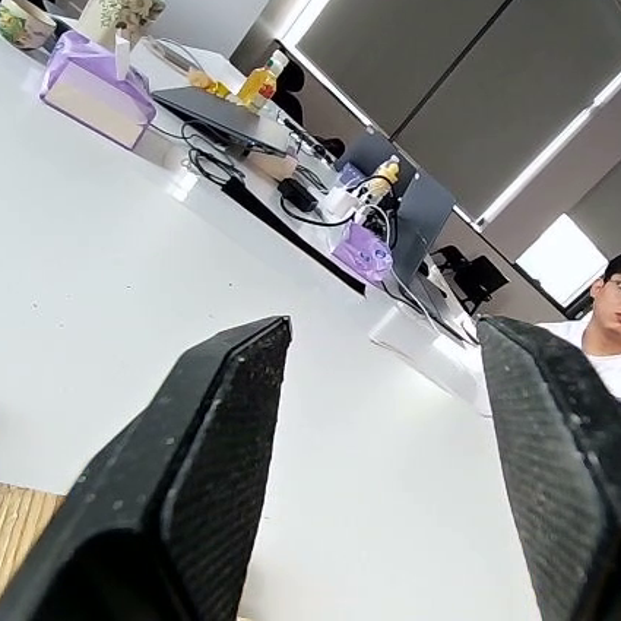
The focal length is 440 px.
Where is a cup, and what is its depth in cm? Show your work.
Position in the image: (25, 25)
Endpoints: (13, 45), (33, 4)
Span in pixels = sqrt((33 - 13)^2 + (45 - 4)^2) = 46 px
True span: about 5.5 cm
Depth = focal length * true span / span in pixels = 440 * 5.5 / 46 = 52.6 cm
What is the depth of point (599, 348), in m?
1.199
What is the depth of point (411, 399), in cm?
57.3
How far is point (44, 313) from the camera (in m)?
0.268
